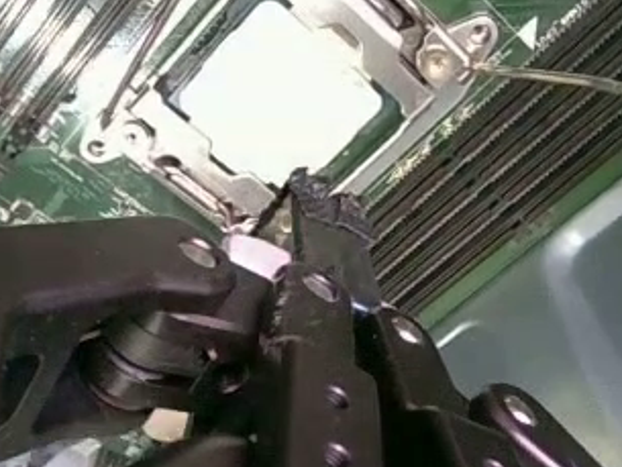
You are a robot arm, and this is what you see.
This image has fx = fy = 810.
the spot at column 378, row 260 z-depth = 25.1 cm
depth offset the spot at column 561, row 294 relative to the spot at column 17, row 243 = 14.3 cm
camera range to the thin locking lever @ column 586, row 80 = 22.1 cm
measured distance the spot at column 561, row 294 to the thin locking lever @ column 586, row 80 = 5.9 cm
